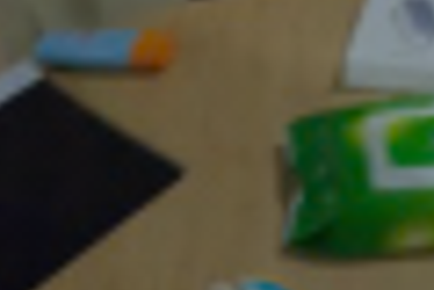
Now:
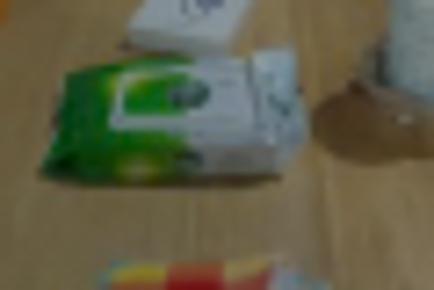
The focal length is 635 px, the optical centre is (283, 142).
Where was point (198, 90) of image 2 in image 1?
out of view
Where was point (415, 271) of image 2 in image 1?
out of view
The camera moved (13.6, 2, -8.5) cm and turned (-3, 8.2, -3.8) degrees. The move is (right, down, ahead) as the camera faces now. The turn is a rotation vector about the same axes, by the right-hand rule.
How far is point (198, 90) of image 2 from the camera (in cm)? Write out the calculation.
Match in image 1: out of view, so can't triangulate
Estimated depth: about 51.4 cm
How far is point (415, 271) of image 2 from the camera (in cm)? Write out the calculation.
Match in image 1: out of view, so can't triangulate
Estimated depth: about 44.1 cm
